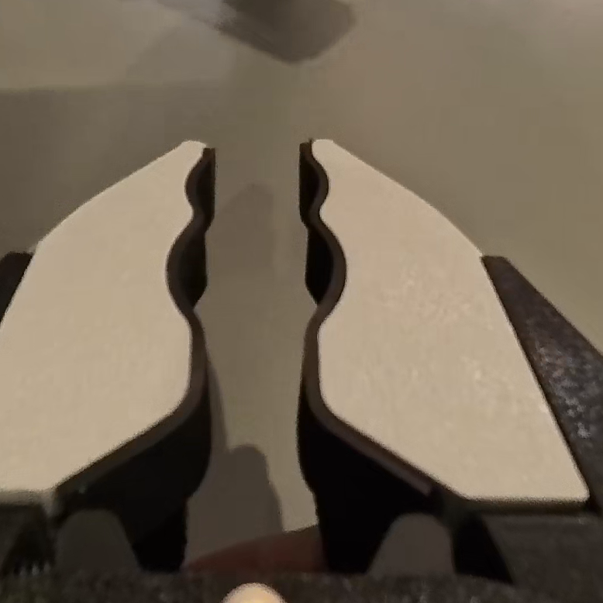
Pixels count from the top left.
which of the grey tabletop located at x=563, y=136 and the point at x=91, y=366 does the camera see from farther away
the grey tabletop located at x=563, y=136

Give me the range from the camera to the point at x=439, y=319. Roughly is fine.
The depth is 9 centimeters.

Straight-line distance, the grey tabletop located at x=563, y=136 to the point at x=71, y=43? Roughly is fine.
They're about 20 centimeters apart.

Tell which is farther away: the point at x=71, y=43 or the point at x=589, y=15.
Probably the point at x=589, y=15.

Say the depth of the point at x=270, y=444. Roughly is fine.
Around 18 centimeters.

